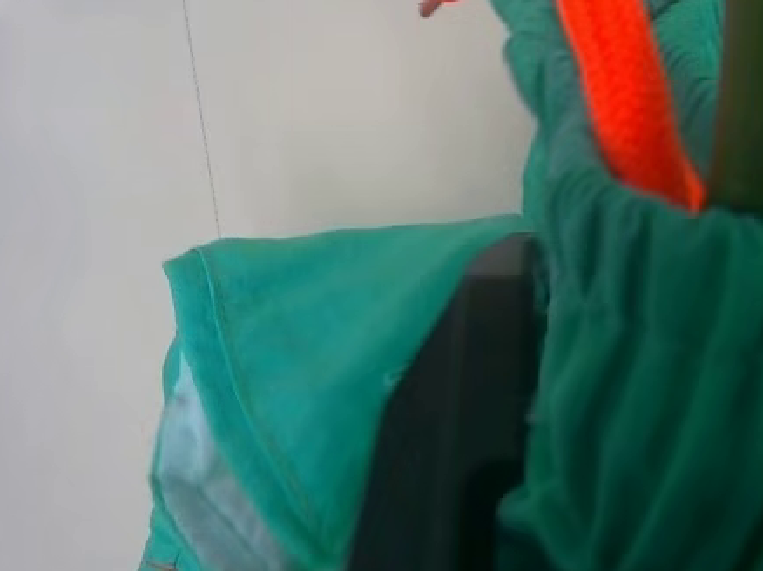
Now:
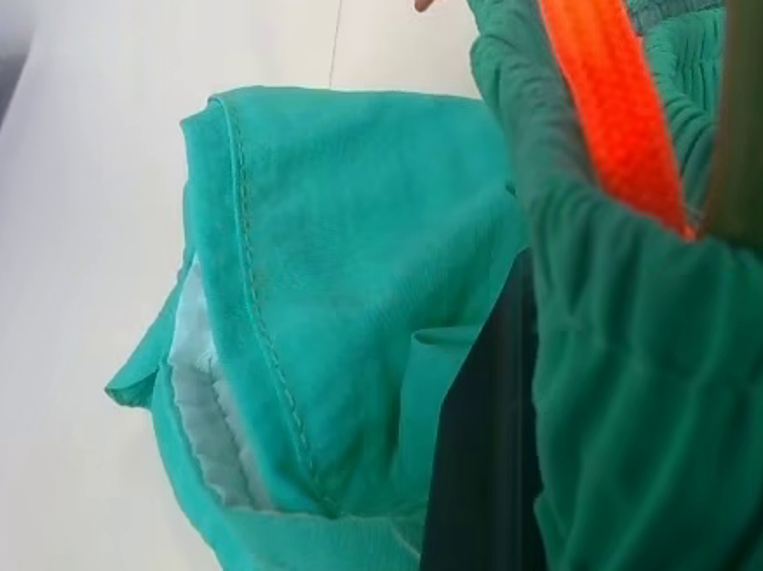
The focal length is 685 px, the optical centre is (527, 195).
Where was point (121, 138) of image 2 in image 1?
[21, 416]
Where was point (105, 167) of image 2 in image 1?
[12, 454]
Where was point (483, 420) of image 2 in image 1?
on the gripper
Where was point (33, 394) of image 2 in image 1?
out of view
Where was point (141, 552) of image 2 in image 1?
out of view
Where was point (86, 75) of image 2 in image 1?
out of view
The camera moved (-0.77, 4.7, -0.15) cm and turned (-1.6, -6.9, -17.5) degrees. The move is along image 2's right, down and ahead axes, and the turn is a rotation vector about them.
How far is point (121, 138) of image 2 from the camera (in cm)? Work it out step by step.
In image 1: (21, 416)
Lens distortion: too large to triangulate
Depth ~ 30.1 cm
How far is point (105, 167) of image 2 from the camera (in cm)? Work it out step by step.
In image 1: (12, 454)
Lens distortion: too large to triangulate
Depth ~ 29.8 cm
